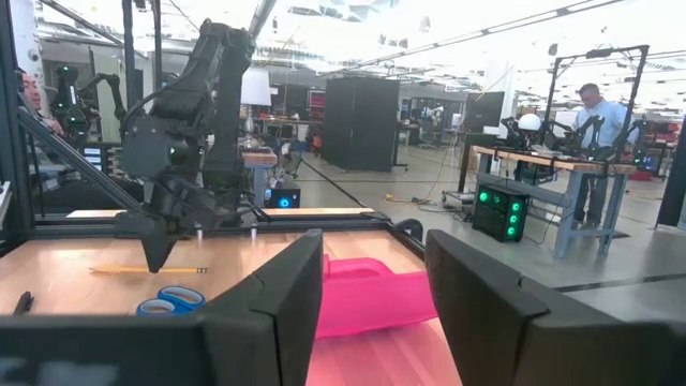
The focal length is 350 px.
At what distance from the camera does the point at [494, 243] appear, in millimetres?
From where the picture was taken, the point at [494, 243] is about 3511 mm away.

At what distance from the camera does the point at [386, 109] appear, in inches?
Looking through the camera, the point at [386, 109] is about 205.0 in away.

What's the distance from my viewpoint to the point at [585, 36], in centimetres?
The point at [585, 36] lies at roughly 430.7 cm from the camera.

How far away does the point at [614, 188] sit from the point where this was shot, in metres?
The point at [614, 188] is at a depth of 3.387 m.

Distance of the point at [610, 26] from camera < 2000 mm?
no

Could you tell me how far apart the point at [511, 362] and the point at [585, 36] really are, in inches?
Straight-line distance, the point at [511, 362] to the point at [585, 36]: 220.5 in.

